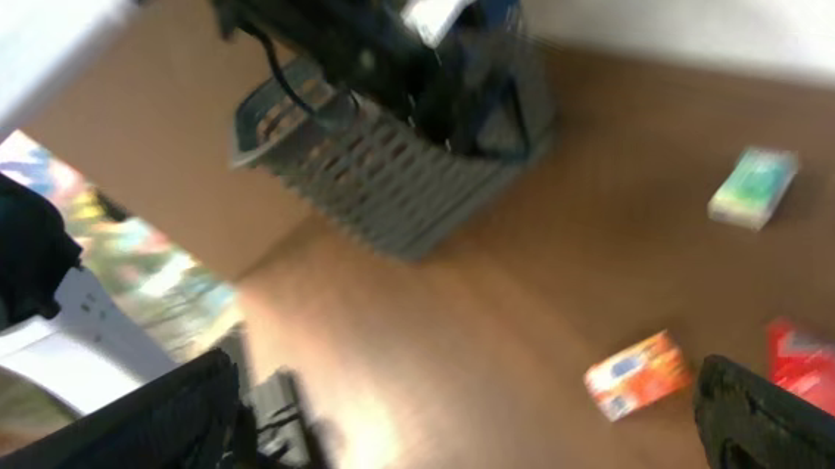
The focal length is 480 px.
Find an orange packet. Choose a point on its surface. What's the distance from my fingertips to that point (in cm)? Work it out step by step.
Where the fingertips would meet: pixel (463, 377), depth ≈ 9.5 cm
Orange packet: pixel (642, 373), depth ≈ 39.1 cm
Forward = object depth − fingertip depth = 39.1 − 9.5 = 29.6 cm
Right of the fingertips ≈ 14.7 cm
Down from the fingertips ≈ 10.6 cm
Total distance = √(forward² + right² + down²) = √(29.6² + 14.7² + 10.6²) = 34.7 cm
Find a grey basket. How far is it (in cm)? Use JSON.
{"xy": [398, 189], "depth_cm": 63.8}
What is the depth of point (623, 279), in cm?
51.5
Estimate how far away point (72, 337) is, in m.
0.321
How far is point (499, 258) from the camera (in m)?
0.633
